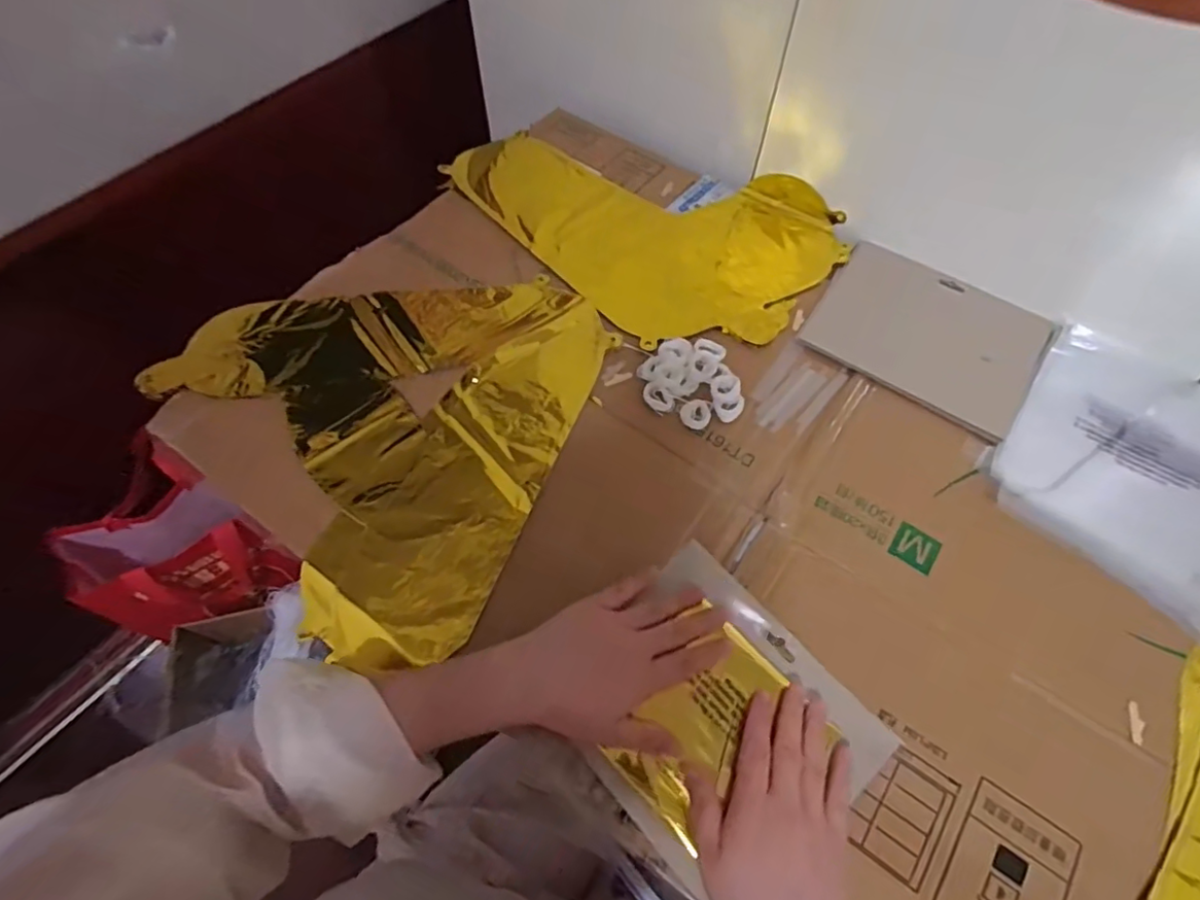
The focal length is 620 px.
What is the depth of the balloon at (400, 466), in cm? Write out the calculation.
Endpoints: (134, 380), (597, 380)
Physical size ≈ 41.1 cm
Size in the image = 597 - 134 = 463 px
Depth = focal length * physical size / size in the image = 620 * 41.1 / 463 = 55.0 cm
